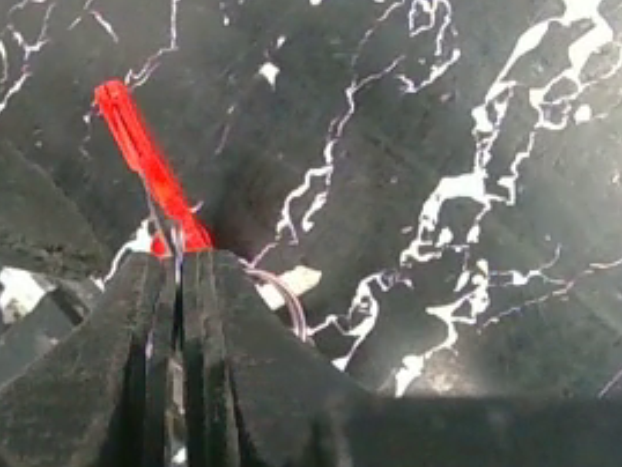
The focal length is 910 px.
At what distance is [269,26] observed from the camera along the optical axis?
0.301m

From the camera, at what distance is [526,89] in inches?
10.88

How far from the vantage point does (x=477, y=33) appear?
0.281 m

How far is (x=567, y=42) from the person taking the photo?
27.3 cm

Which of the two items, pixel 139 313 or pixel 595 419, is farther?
pixel 139 313

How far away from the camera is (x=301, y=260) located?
29.7 centimetres

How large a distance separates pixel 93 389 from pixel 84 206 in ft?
0.805

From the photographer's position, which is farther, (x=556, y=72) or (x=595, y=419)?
(x=556, y=72)

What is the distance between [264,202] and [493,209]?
7.3cm

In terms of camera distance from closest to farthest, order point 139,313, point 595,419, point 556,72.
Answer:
point 595,419 → point 139,313 → point 556,72

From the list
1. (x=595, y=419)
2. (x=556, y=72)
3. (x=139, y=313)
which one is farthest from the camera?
(x=556, y=72)

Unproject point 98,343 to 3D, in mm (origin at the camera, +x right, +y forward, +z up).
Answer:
(-23, 99, -12)

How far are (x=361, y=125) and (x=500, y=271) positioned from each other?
61 millimetres

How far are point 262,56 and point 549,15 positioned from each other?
0.091m

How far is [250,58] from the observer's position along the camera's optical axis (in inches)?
11.94

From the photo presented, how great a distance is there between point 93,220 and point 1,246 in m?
0.190

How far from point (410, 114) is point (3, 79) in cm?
15.7

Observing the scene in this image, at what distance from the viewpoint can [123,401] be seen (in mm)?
86

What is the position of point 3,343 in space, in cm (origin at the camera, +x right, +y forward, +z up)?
(-11.6, 33.6, -4.1)

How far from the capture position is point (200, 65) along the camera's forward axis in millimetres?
309

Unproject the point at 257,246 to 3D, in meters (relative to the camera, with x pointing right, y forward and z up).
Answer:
(-0.018, 0.301, -0.004)

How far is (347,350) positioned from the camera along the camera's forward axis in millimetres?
292
